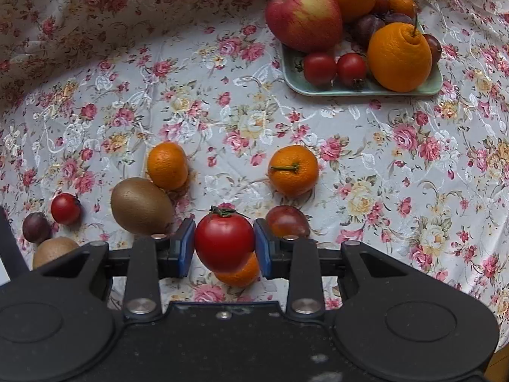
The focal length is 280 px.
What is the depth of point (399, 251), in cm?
20.4
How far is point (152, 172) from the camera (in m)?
0.237
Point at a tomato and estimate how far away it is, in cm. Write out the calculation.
Location: (224, 241)
Opposite edges: (204, 265), (244, 216)
Span in pixels = √((244 - 204)² + (265 - 216)²) = 63 px
Actual span ≈ 2.9 cm
Distance from the camera = focal length · actual span / span in pixels = 280 · 2.9 / 63 = 12.9 cm
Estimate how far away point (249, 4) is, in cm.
31.3
